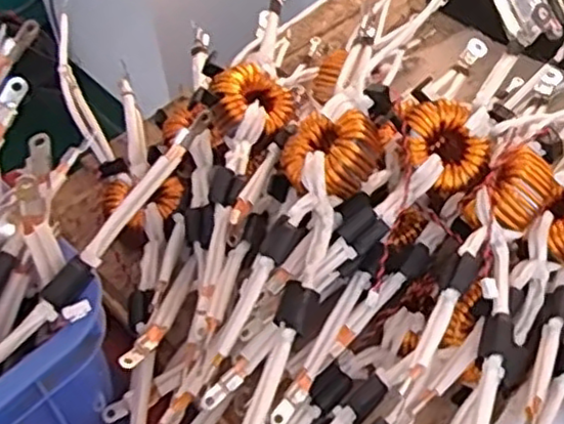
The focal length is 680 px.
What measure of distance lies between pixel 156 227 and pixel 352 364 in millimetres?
231

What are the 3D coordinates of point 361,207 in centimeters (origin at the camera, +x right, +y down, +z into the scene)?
(6.6, -0.5, 55.2)

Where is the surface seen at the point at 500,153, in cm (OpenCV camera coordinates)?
(18.3, -4.9, 55.2)

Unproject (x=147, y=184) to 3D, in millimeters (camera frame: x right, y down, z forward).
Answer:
(-89, -21, 492)

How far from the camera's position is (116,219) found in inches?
19.29

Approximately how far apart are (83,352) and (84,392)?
7.9 centimetres

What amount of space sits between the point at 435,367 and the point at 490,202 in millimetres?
132

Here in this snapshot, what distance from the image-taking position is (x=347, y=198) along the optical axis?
1.835ft

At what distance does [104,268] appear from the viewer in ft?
2.223

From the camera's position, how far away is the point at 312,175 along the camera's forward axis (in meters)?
0.537

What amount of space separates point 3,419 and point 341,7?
0.632m

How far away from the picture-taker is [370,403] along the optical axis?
519mm

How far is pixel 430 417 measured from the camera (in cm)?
57.1

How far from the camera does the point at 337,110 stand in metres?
0.562

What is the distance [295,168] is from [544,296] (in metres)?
0.226

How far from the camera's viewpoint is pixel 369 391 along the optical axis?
0.523 m

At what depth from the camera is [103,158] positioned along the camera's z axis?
74.1 centimetres
